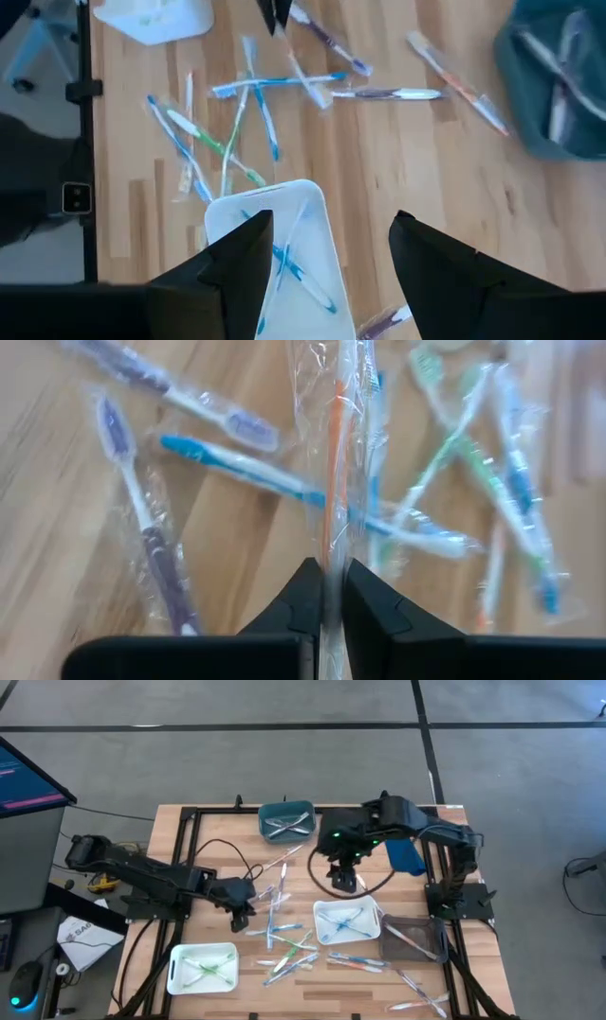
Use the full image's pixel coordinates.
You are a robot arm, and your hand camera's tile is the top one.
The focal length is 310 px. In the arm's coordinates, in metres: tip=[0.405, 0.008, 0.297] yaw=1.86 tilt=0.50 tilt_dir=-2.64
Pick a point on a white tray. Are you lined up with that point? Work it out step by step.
White tray: pixel (312, 203)
Going straight down, the gripper lands at: (338, 215)
Gap right in the image: about -0.033 m
Gap up in the image: about 0.017 m
Image right, in the arm's axes = (cos(yaw), sin(yaw)) = (cos(1.86), sin(1.86)) = (-0.285, 0.958)
Image up, in the arm's axes = (-sin(yaw), cos(yaw)) = (-0.958, -0.285)
Move = gap right * image right + gap up * image up = -0.033 * (-0.285, 0.958) + 0.017 * (-0.958, -0.285) = (-0.007, -0.036) m
Goal = tip + move = (0.405, 0.008) + (-0.007, -0.036) = (0.398, -0.028) m
Length of the move = sqrt((-0.007)^2 + (-0.036)^2) = 0.037 m
Lined up (within 0.02 m)? 0.037 >= 0.02, so no
